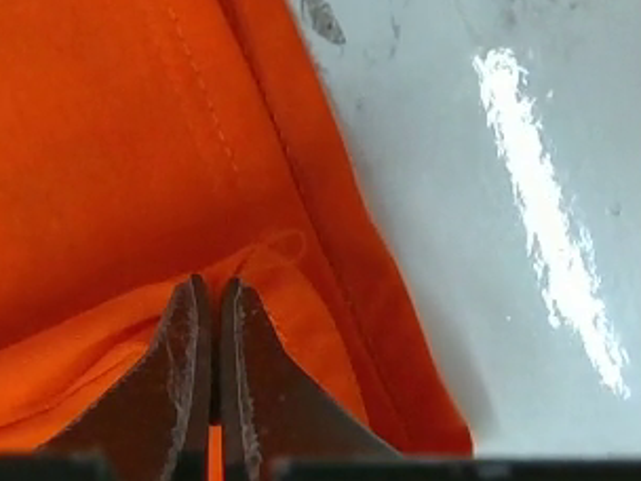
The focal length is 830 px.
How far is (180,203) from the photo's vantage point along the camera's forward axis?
18.0 centimetres

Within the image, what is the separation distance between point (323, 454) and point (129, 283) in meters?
0.118

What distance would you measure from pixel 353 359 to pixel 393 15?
73mm

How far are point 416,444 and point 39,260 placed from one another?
0.315 ft

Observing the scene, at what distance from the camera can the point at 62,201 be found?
182 mm

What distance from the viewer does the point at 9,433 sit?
0.192 metres

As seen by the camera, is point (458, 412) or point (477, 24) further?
point (458, 412)

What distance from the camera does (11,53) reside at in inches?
6.78

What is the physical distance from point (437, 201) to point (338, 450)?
10.4 centimetres

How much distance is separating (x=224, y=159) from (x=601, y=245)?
8.1 centimetres

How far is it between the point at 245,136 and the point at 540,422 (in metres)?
0.092

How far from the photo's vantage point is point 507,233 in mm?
179

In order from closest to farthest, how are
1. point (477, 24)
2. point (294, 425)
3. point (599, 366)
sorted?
point (294, 425) < point (477, 24) < point (599, 366)

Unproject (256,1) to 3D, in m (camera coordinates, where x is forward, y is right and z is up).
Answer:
(0.166, -0.013, 0.049)

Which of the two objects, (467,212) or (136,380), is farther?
(467,212)

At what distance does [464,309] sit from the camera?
0.185m

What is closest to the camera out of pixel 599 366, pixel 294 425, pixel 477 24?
pixel 294 425

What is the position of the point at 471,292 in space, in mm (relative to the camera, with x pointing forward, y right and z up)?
(184, 32, -11)

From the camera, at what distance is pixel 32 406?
0.190 meters

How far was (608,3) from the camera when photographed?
162mm

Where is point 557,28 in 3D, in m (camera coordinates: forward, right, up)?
(0.164, 0.046, 0.042)

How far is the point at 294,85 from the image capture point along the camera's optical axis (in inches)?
6.72
